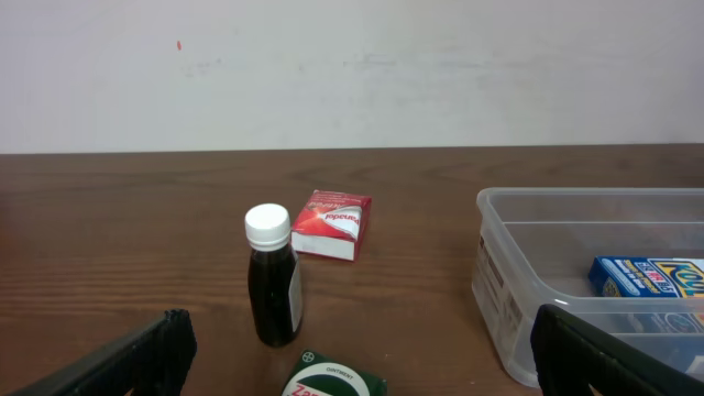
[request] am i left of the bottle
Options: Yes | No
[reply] No
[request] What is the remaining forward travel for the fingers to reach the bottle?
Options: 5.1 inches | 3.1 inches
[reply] 5.1 inches
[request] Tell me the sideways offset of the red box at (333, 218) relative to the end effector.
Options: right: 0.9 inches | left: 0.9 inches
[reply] left: 0.9 inches
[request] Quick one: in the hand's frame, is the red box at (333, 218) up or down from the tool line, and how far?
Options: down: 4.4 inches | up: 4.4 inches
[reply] down: 4.4 inches
